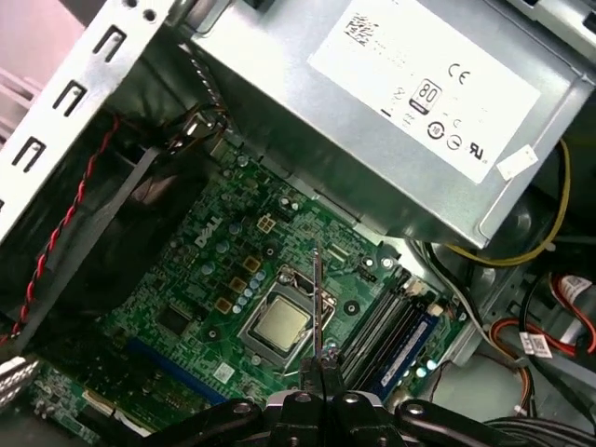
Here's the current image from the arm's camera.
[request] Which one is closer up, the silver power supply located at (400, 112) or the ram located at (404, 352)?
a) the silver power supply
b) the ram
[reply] a)
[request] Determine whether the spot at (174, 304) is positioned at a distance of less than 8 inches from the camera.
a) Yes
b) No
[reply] b)
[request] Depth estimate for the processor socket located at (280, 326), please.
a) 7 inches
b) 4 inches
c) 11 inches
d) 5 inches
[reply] c)
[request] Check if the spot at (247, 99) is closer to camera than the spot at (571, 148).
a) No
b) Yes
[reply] b)
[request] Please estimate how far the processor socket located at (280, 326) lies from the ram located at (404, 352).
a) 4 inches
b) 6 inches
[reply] a)
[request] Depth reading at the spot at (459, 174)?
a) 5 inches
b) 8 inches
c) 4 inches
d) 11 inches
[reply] a)
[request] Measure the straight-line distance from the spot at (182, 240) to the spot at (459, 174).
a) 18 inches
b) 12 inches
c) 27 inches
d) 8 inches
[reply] d)
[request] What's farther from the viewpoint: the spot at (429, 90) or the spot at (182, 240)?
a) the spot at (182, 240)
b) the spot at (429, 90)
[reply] a)
